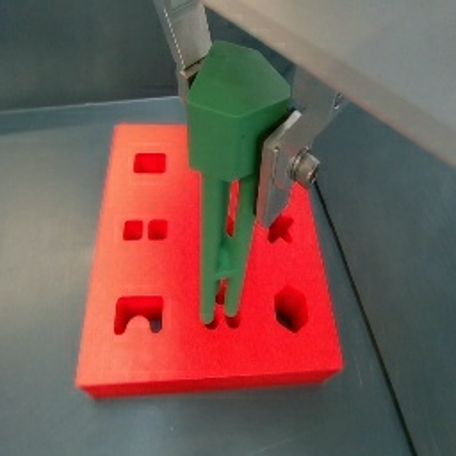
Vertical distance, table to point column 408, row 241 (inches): 2
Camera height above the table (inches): 12
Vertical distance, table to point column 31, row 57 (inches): 2
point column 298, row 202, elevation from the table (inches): 2
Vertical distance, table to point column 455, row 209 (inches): 4
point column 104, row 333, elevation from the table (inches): 2
